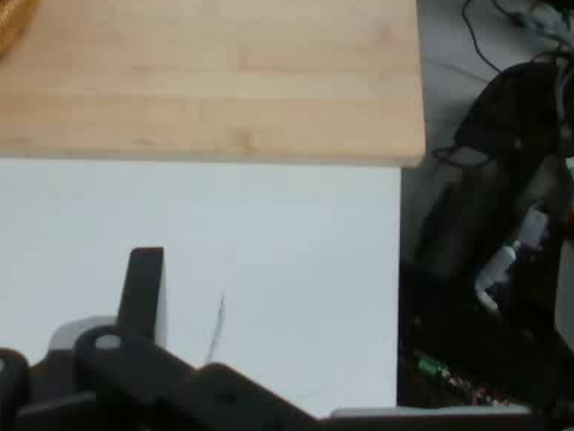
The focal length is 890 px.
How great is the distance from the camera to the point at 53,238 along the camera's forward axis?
0.618 m

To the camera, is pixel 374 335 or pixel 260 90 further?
pixel 260 90

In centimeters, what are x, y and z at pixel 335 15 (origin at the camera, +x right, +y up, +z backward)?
(3.8, 15.8, -70.3)

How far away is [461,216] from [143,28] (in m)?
0.847

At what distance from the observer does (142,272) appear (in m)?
0.166

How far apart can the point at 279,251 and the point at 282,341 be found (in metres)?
0.064

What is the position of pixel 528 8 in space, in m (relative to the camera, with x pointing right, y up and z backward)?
(0.463, 0.400, -1.751)

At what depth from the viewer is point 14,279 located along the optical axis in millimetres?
605

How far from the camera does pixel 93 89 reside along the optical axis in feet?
2.170

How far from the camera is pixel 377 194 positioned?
25.66 inches

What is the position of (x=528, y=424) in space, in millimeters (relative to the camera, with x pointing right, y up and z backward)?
(31, -27, -122)

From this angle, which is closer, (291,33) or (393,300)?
(393,300)

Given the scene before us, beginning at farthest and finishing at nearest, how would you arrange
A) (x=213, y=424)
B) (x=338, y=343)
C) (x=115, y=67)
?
(x=115, y=67) → (x=338, y=343) → (x=213, y=424)

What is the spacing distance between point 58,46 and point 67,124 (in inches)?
2.71

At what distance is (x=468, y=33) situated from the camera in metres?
1.725

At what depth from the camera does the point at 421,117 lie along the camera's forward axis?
0.674 metres

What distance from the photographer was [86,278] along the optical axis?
0.610m

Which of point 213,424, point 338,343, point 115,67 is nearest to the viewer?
point 213,424

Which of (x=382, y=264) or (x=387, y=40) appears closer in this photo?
(x=382, y=264)

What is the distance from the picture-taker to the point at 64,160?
642 millimetres

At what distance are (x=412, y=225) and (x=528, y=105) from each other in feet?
0.893

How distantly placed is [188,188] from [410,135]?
0.170 m

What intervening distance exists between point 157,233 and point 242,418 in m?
0.522
